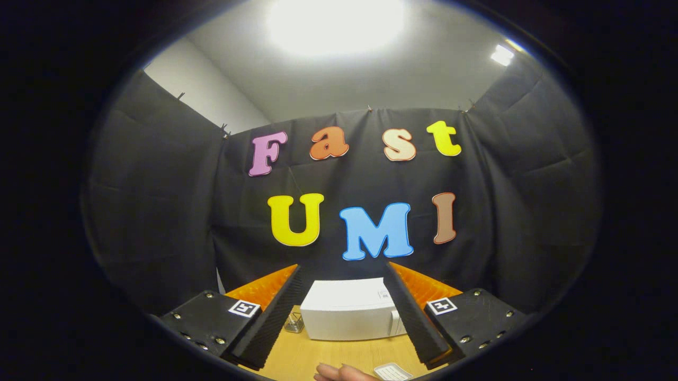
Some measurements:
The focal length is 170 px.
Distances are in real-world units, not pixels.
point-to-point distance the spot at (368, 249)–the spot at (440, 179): 56.2 cm.
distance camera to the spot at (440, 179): 81.8 cm.
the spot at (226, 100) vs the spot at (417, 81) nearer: The spot at (226, 100).
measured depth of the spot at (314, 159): 93.7 cm.
